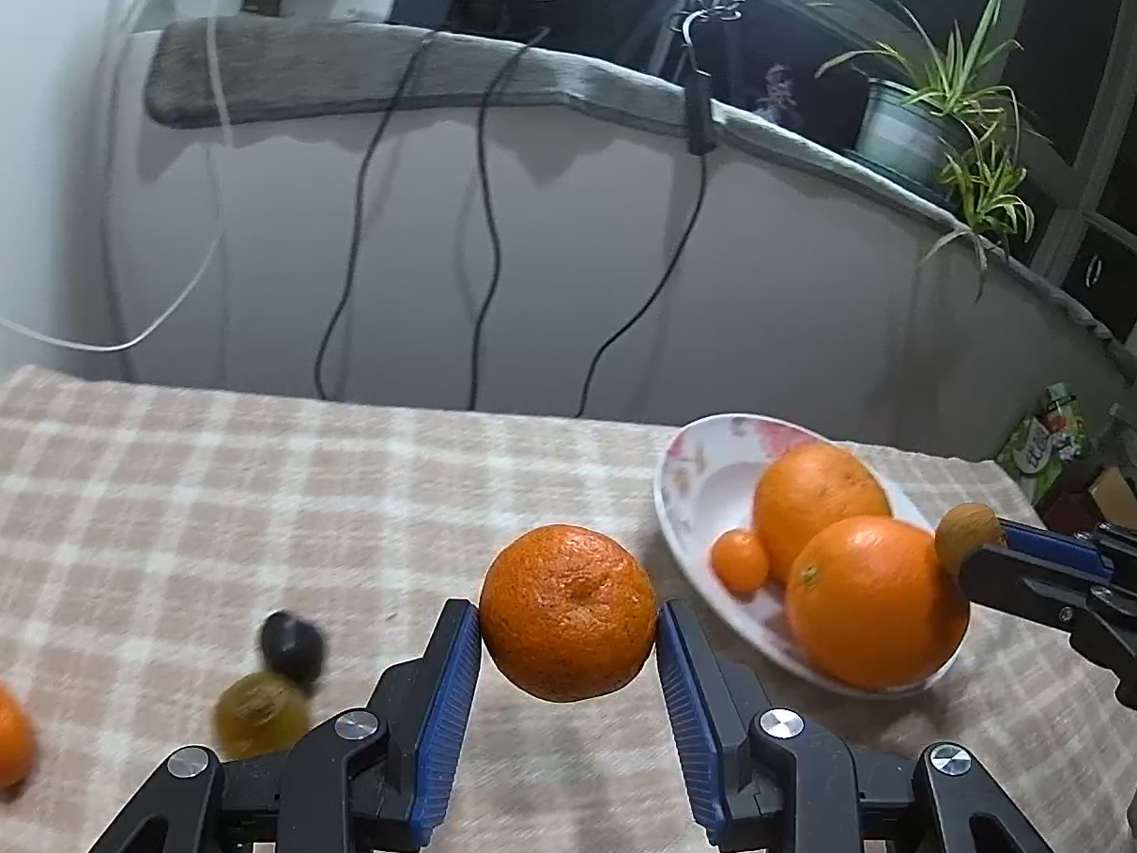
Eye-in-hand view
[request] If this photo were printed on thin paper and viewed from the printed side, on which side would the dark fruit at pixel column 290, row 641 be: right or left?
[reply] left
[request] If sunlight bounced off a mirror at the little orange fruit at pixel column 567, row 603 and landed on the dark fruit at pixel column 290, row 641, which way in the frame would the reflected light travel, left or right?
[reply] left
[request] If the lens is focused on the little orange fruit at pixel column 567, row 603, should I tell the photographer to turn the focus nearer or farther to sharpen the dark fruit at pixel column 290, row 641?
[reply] farther
